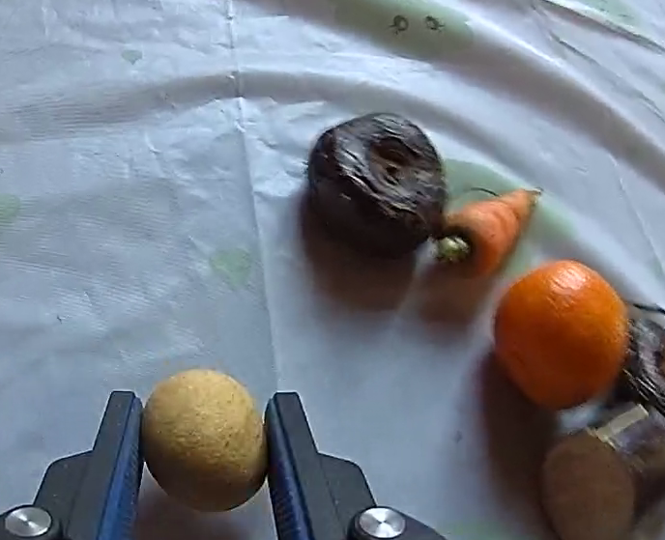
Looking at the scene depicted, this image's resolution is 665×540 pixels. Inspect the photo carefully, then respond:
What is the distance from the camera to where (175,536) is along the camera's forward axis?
11.9 cm

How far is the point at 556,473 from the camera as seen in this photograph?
14.9 cm

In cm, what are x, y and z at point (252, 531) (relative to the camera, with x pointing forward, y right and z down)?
(12.6, -1.6, 6.0)

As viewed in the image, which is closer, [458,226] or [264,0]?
[458,226]

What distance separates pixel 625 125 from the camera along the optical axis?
0.261m

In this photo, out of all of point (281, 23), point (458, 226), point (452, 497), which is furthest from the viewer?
point (281, 23)

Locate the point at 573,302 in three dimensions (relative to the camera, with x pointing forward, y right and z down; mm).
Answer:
(148, 64, 9)

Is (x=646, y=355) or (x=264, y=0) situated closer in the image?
(x=646, y=355)

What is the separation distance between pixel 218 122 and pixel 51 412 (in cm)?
10.4

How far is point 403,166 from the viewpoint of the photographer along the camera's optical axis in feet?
0.561

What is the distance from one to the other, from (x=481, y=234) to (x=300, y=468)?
0.099m

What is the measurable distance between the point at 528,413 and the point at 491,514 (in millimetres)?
33

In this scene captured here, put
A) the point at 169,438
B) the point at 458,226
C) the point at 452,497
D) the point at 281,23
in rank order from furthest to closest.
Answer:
the point at 281,23
the point at 458,226
the point at 452,497
the point at 169,438

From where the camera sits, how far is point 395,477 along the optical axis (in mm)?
145

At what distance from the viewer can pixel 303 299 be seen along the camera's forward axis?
161 mm

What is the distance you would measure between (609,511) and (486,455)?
39mm

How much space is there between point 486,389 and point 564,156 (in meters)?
0.118

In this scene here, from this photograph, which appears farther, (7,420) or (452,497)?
(452,497)

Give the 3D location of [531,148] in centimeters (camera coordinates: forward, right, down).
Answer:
(22.9, 8.2, -4.8)

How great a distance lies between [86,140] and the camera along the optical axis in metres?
0.162

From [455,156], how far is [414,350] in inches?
3.13

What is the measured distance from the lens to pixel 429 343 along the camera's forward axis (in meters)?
0.168

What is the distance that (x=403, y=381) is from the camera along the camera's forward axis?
160 mm
